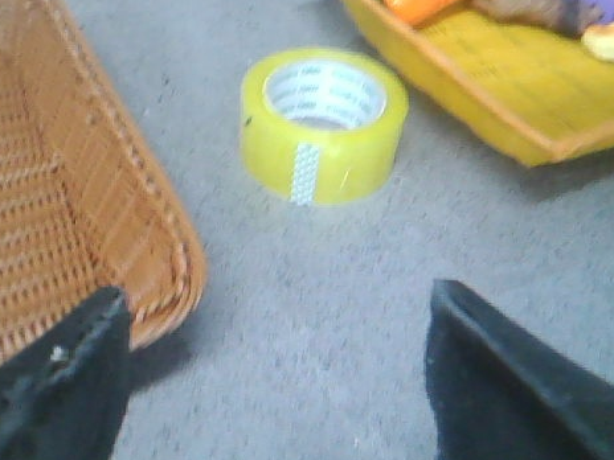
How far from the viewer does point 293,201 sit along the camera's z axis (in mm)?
420

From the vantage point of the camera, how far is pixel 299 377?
0.34 metres

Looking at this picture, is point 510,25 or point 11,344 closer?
point 11,344

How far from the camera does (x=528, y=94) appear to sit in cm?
51.6

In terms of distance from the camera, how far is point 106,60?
0.49m

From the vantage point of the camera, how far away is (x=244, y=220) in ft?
1.32

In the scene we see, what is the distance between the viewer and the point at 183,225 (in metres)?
0.30

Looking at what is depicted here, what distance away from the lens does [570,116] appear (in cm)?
50.2

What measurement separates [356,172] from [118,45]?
0.24 m

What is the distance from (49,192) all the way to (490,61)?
14.34 inches

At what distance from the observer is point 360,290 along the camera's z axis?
0.38 meters

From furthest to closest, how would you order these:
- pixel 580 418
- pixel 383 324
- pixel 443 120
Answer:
pixel 443 120 > pixel 383 324 > pixel 580 418

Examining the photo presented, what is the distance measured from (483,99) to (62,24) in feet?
0.89

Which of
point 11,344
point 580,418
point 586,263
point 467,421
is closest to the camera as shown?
point 580,418

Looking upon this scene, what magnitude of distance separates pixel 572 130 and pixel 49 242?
373 mm

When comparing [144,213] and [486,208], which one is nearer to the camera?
[144,213]

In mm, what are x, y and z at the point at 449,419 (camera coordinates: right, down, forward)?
(22, 30, 107)

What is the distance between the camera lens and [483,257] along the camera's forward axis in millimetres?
406

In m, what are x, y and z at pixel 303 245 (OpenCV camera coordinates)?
(-0.002, 0.009, 0.396)

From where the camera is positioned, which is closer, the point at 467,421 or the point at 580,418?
the point at 580,418

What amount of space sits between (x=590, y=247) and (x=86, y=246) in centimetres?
30.5

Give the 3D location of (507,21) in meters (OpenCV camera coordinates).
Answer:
(0.178, -0.186, 0.579)

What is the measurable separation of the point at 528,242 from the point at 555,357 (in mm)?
345
